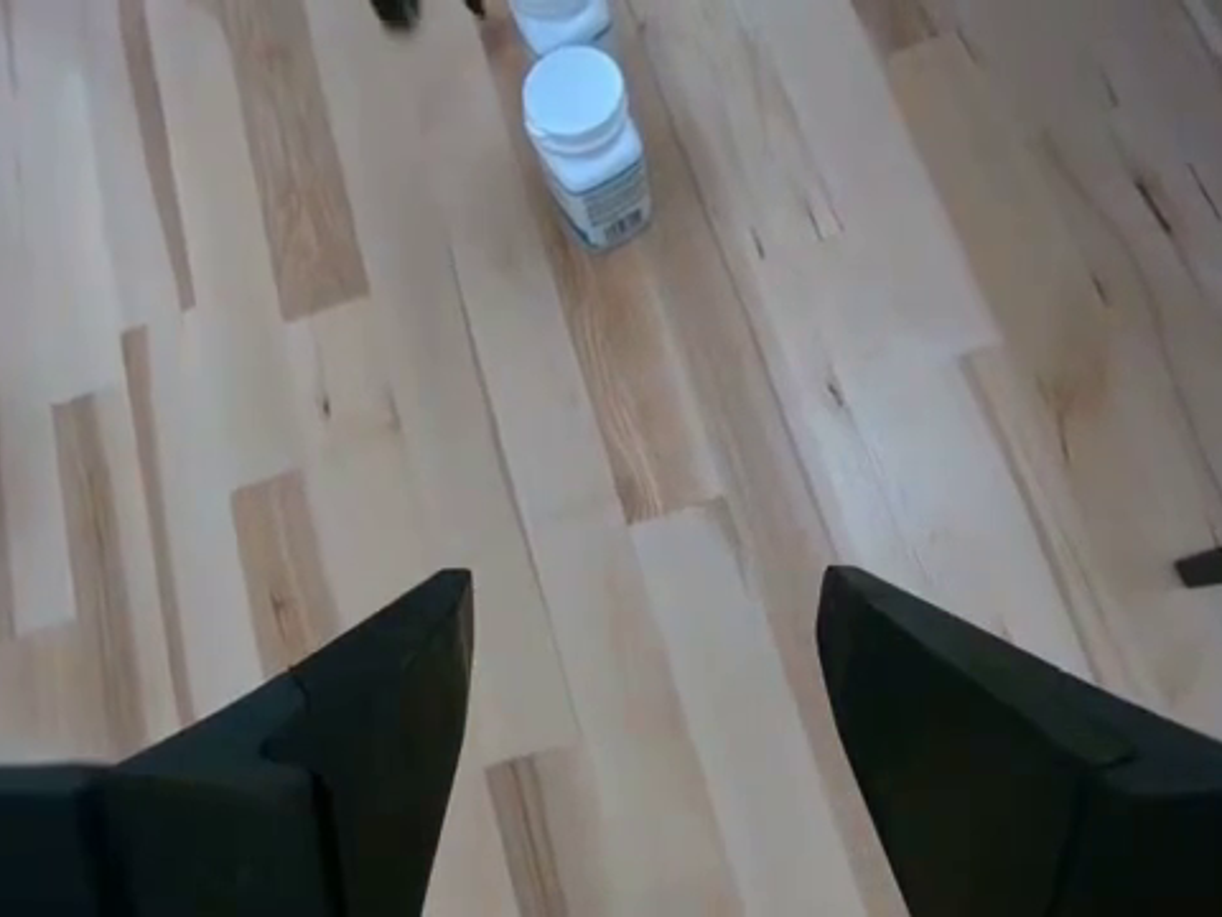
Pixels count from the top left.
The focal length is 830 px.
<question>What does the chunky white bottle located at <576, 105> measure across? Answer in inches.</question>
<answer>about 1.6 inches</answer>
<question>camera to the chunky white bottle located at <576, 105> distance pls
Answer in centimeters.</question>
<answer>about 31.8 centimeters</answer>
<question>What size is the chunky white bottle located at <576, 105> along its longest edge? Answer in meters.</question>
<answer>about 0.087 meters</answer>
